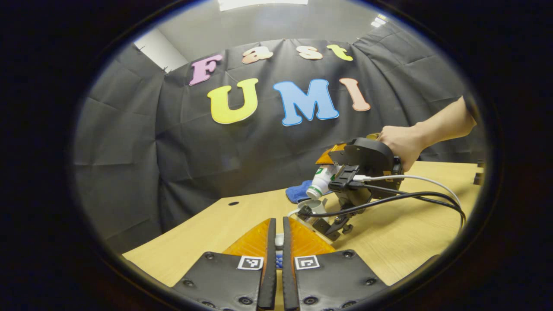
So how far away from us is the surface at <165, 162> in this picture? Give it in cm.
71.3 cm
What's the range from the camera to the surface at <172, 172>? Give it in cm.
72.1 cm
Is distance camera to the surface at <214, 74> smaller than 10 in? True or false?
false
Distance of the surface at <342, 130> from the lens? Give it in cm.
76.8 cm
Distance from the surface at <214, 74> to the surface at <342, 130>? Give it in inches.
38.8 in
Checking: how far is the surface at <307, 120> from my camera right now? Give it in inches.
29.8 in
